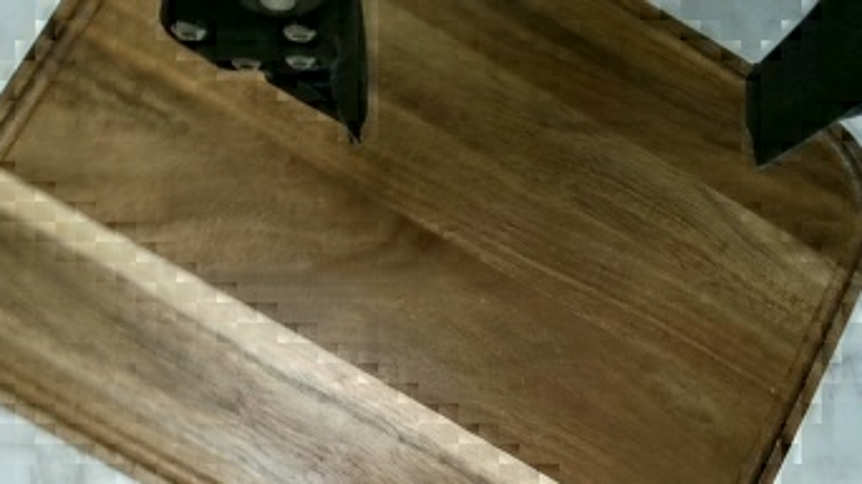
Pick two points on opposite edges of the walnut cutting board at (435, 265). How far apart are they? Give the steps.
Physical size ~ 39.2 cm
Opposite edges: (36, 46), (779, 454)
Size in pixels = sqrt((779 - 36)**2 + (454 - 46)**2) = 848 px
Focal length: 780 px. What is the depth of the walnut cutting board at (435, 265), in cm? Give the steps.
Distance from the camera = focal length * physical size / size in pixels = 780 * 39.2 / 848 = 36.1 cm
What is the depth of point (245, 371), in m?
0.35
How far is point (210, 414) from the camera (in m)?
0.35
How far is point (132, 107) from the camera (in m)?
0.35
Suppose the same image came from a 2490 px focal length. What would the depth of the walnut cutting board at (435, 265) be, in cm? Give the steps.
Distance from the camera = focal length * physical size / size in pixels = 2490 * 39.2 / 848 = 115.1 cm
